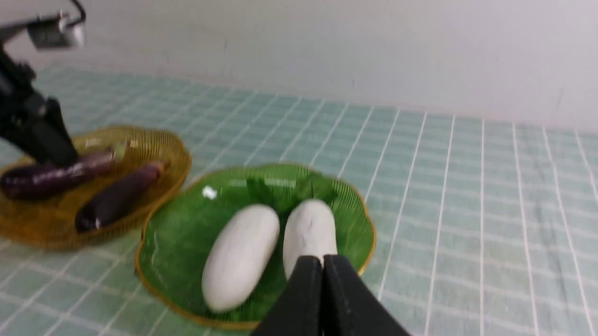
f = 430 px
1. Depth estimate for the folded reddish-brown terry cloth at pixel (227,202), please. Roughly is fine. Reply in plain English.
I can't spot any folded reddish-brown terry cloth.
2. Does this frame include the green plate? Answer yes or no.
Yes.
